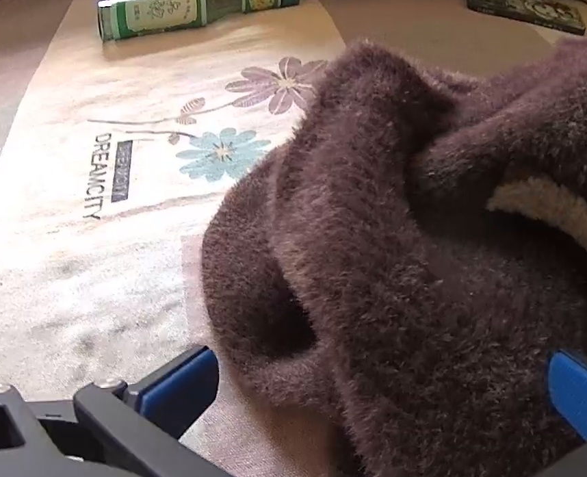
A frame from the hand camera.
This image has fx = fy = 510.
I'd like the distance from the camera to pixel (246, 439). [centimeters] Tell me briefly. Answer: Relative to the camera, pixel (246, 439) sits at a depth of 23.9 centimetres.
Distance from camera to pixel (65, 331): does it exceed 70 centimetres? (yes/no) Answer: No.
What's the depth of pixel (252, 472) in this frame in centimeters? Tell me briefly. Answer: From where the picture was taken, pixel (252, 472) is about 22.8 centimetres away.
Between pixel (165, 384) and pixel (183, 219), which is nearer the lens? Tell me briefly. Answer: Looking at pixel (183, 219) and pixel (165, 384), what sits nearer the lens is pixel (165, 384).
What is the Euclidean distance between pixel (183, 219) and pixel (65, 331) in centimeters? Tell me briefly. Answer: The segment joining pixel (183, 219) and pixel (65, 331) has a length of 11.1 centimetres.
